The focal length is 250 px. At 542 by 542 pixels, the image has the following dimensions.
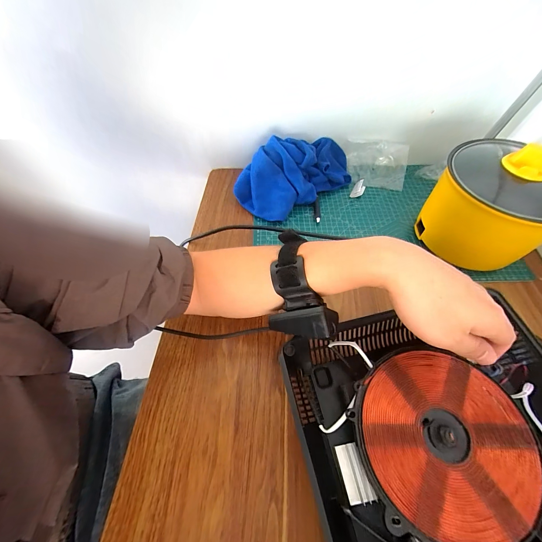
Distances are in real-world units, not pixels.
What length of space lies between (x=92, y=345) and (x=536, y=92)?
755 millimetres

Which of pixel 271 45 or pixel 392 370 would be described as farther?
pixel 392 370

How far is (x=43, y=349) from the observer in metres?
0.200

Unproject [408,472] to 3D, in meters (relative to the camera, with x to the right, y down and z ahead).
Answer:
(0.122, 0.179, 0.219)

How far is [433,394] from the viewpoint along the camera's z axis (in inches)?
9.74

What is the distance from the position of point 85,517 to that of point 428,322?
0.480 metres

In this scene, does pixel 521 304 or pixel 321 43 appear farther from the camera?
pixel 521 304

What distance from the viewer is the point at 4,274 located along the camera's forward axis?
176mm

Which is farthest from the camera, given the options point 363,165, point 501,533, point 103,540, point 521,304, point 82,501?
point 363,165

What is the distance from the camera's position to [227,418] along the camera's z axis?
0.291 metres

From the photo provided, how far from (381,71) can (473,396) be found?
0.378 m

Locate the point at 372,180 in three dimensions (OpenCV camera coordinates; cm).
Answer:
(21.0, -18.8, 51.0)

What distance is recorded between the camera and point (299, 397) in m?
0.268

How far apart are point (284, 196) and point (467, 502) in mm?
435

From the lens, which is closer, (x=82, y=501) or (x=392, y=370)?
(x=392, y=370)

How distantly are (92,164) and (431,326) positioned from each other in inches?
30.15

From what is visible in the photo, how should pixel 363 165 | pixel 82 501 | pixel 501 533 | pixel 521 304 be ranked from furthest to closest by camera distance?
pixel 363 165 > pixel 521 304 > pixel 82 501 > pixel 501 533

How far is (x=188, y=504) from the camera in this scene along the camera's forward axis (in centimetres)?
25.0

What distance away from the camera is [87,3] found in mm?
328

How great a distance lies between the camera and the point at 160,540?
0.771ft

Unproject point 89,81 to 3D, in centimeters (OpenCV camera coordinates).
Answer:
(-32.9, -34.4, 44.7)

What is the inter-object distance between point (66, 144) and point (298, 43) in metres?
0.612

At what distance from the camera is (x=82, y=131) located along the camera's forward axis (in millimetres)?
537
